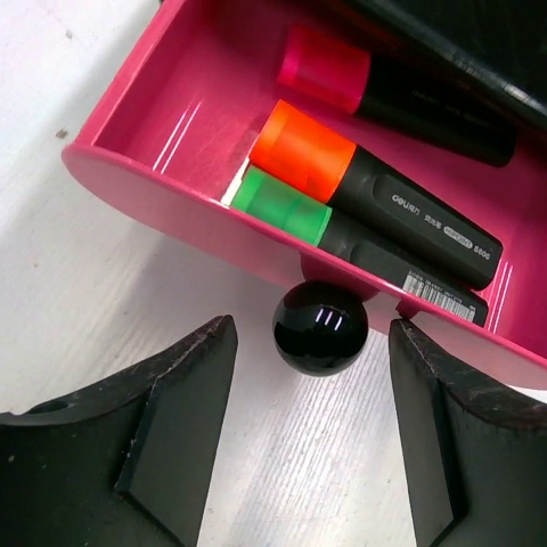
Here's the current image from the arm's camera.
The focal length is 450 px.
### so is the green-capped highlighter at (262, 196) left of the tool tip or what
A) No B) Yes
B

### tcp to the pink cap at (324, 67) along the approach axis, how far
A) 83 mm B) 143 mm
A

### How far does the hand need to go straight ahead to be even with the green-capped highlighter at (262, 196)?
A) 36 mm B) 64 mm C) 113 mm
A

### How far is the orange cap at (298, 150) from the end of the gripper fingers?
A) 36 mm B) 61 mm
B

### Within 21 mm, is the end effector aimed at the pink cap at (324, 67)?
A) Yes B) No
B

